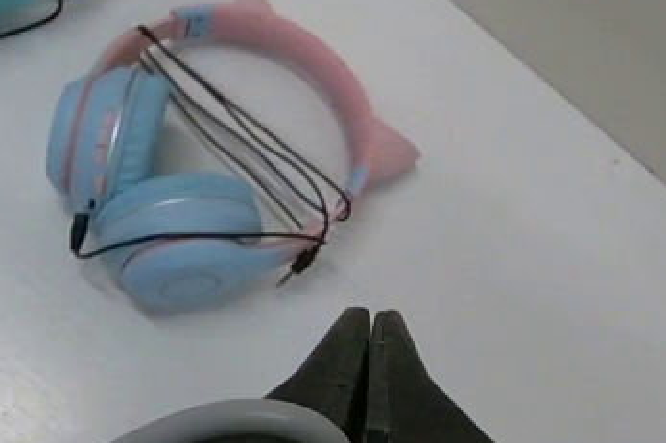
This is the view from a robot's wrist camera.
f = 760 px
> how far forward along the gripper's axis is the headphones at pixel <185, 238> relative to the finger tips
6.5 in
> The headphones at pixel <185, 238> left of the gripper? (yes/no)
Yes
